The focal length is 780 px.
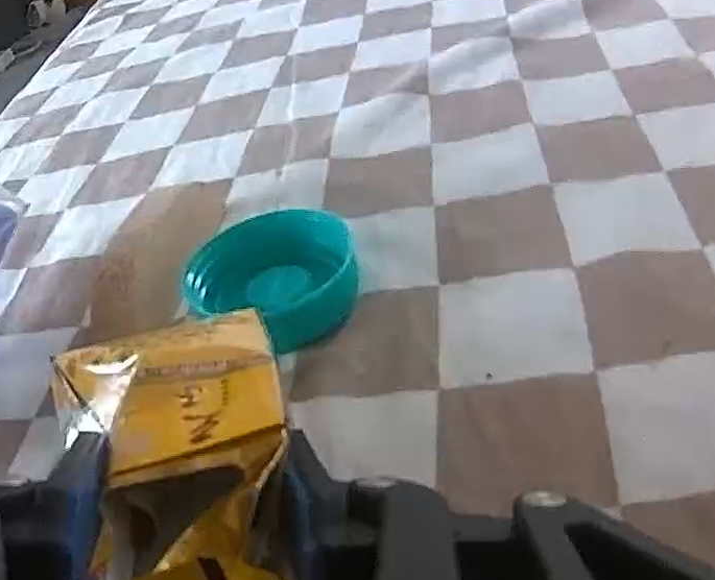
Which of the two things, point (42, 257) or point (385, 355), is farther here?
point (42, 257)

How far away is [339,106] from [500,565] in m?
0.25

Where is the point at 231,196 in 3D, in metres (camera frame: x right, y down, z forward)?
(-0.045, -0.033, 0.273)

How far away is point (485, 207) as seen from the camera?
0.23m

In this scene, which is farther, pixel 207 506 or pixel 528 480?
pixel 528 480

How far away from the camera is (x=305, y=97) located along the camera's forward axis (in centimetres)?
32.7

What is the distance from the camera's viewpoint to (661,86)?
26.8 cm

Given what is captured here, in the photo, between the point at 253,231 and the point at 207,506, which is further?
the point at 253,231

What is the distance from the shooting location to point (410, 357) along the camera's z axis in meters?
0.19

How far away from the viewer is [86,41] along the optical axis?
0.50 meters

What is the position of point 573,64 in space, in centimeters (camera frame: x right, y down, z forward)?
(8.9, -8.8, 29.5)

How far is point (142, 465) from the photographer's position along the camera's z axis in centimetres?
11.9

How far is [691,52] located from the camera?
0.928 feet

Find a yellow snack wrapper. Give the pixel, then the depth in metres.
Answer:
(181,401), 0.127 metres

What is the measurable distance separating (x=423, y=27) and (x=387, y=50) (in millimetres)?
29

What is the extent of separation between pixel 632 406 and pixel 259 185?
0.16 m

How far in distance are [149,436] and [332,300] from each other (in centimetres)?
8.5

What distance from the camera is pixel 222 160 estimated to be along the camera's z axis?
300 millimetres
